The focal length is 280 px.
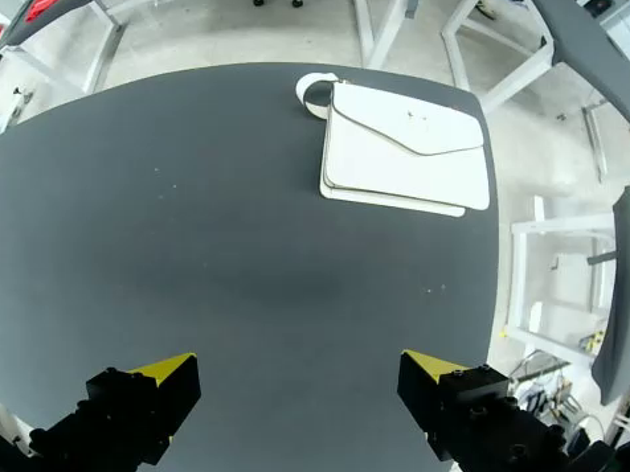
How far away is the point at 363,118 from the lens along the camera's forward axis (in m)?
0.273

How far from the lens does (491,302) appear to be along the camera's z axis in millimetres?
343

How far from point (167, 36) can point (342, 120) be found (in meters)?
1.534

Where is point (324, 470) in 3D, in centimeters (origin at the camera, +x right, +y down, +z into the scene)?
(2.2, 35.1, 31.3)

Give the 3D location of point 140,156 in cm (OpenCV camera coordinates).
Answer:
(-23.8, -11.4, 32.2)

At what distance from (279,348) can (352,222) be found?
0.581 ft

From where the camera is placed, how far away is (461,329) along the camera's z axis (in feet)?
1.107

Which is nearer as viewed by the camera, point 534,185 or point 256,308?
point 256,308

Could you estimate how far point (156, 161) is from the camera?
0.324 m

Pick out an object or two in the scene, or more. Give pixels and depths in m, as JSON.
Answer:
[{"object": "bag", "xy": [408, 156], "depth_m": 0.278}]

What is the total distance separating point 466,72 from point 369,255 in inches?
59.97

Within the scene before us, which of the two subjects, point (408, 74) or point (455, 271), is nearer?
point (455, 271)

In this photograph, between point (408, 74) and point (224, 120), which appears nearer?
point (224, 120)

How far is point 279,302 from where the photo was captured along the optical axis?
0.324 m

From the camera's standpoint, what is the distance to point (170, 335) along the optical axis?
0.312 metres

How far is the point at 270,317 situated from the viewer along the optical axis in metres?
0.323

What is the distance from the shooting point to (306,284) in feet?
1.075

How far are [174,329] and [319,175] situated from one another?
27.0cm
